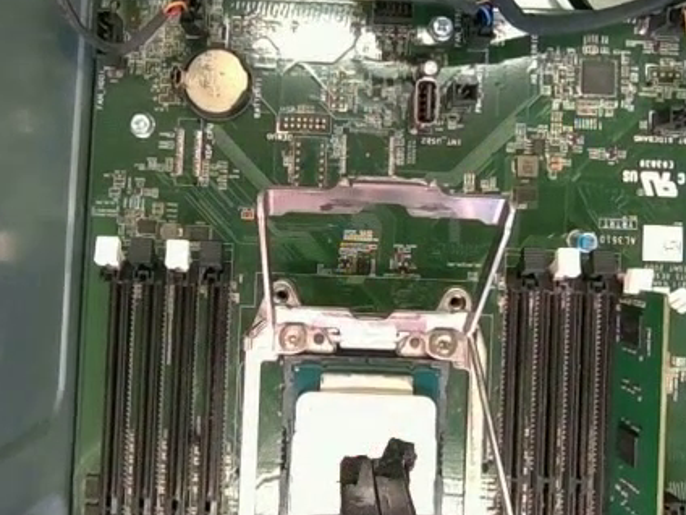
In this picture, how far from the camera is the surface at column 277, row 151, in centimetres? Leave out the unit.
20.4
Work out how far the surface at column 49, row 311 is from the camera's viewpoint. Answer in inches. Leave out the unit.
7.4
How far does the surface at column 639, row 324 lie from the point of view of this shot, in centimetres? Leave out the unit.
18.6
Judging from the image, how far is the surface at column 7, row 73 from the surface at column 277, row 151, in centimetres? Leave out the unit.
8.1
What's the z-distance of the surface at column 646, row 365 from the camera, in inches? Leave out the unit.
7.2
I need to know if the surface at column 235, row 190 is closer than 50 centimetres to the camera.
Yes.
